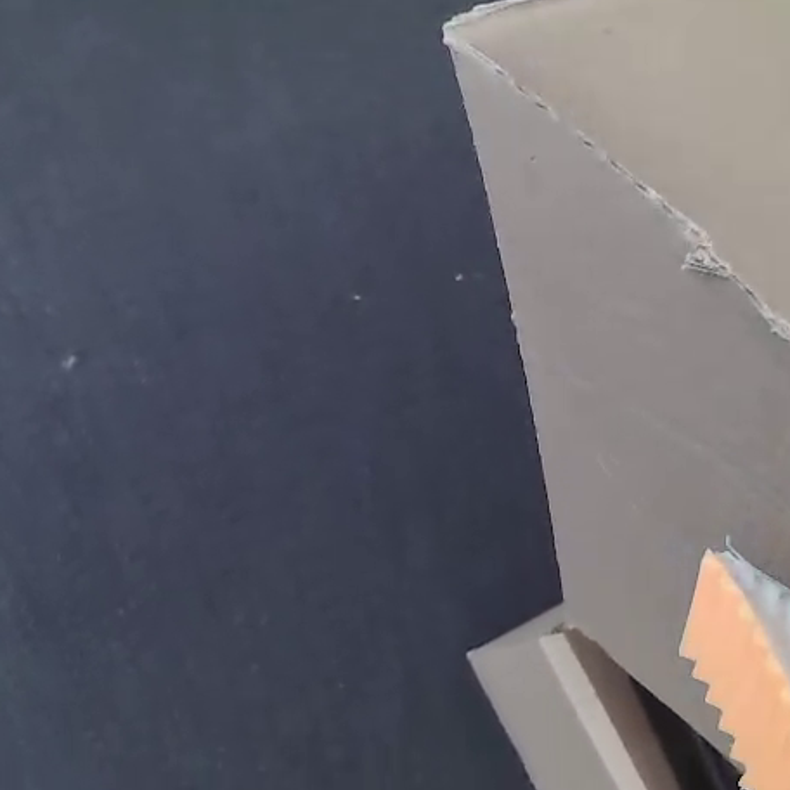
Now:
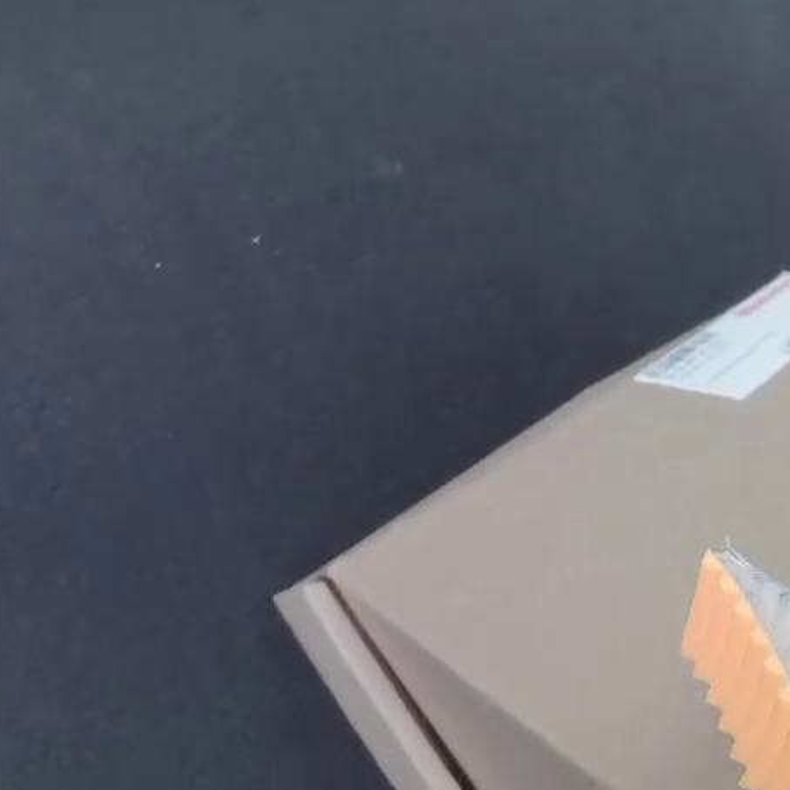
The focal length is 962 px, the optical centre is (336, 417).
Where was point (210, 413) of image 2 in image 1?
[409, 451]
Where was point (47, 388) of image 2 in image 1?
[232, 414]
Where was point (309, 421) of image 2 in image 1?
[512, 466]
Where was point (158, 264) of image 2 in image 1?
[357, 290]
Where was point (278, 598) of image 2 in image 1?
[472, 655]
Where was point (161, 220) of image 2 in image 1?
[361, 245]
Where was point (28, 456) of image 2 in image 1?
[207, 486]
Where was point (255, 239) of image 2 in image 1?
[460, 272]
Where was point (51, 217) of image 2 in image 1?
[240, 232]
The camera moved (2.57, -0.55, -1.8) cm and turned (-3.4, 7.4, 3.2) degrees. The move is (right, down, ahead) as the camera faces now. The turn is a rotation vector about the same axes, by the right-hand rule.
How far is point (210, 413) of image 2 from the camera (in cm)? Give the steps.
In image 1: (409, 451)
Lens distortion: small
Corrected for the turn = (409, 451) rotated by (3.4, -7.4, -3.2) degrees = (285, 393)
Disparity in x = 285 − 210 = 75 px
Pixels from centre = 285 − 336 = -51 px
Depth = (focal length × move right − pixels from centre × move ahead) ÷ disparity = (962 × 2.57 − (-51) × (-1.8)) ÷ 75 = (2472.34 − 91.8) ÷ 75 = 2380.54 ÷ 75 = 31.7 cm
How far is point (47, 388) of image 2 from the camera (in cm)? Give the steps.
In image 1: (232, 414)
Lens distortion: too large to triangulate
Estimated depth ≈ 30.7 cm
